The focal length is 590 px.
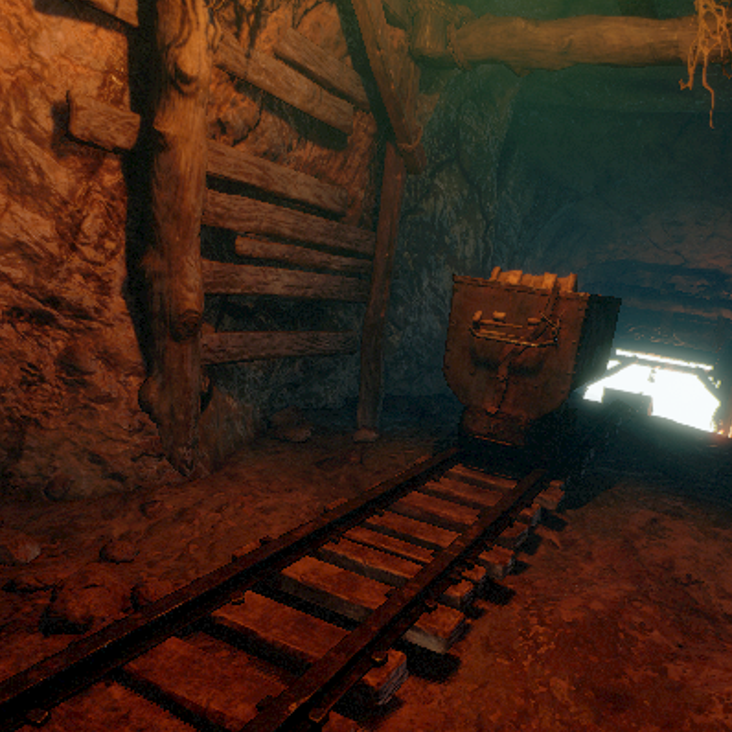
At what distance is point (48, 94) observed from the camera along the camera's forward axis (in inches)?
149

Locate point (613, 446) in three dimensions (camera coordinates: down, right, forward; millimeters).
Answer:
(997, 3080, 6893)

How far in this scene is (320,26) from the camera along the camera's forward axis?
5397mm

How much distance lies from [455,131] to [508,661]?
714 cm

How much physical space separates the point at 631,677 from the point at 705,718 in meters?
0.36

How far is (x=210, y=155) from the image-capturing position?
14.8 feet

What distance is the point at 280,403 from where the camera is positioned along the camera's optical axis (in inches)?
266

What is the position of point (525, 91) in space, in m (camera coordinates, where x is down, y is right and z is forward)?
(-4.01, 2.41, 9.08)

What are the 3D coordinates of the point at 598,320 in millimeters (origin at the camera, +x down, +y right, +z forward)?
(-340, 1814, 4439)

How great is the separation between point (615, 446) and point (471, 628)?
16.0ft

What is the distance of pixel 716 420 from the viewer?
14.2 metres

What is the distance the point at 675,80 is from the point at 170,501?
7454mm

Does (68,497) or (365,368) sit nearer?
(68,497)

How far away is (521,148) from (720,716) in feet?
32.6

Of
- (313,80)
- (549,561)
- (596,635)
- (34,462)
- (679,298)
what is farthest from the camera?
(679,298)

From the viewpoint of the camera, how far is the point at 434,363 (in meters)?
8.91

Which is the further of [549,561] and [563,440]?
[563,440]

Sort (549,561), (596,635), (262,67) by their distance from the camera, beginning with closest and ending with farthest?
(596,635)
(549,561)
(262,67)

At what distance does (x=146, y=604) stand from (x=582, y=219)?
1169 centimetres

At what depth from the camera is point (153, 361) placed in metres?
4.14

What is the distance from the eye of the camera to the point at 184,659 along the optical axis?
212 centimetres

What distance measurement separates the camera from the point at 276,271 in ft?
17.3
